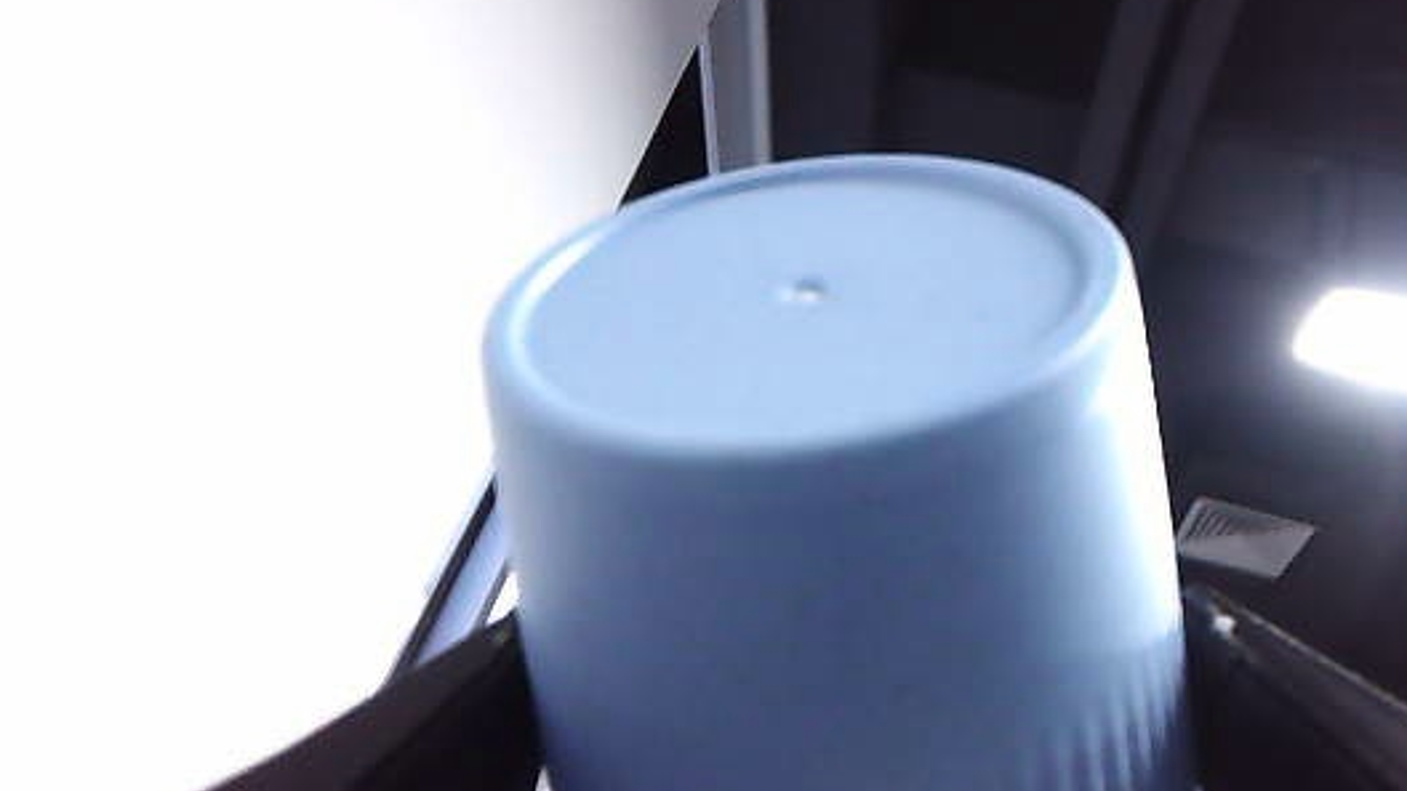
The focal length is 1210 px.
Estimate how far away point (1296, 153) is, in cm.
254.7
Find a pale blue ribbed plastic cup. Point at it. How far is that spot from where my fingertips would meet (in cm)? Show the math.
Where the fingertips would meet: pixel (864, 632), depth ≈ 13.3 cm
Pale blue ribbed plastic cup: pixel (832, 549), depth ≈ 9.0 cm
Forward = object depth - fingertip depth = 9.0 - 13.3 = -4.3 cm
Right of the fingertips ≈ -0.2 cm
Down from the fingertips ≈ -1.5 cm
Total distance = sqrt(forward^2 + right^2 + down^2) = sqrt((-4.3)^2 + (-0.2)^2 + (-1.5)^2) = 4.6 cm
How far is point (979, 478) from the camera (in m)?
0.09
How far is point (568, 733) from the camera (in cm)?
10.5
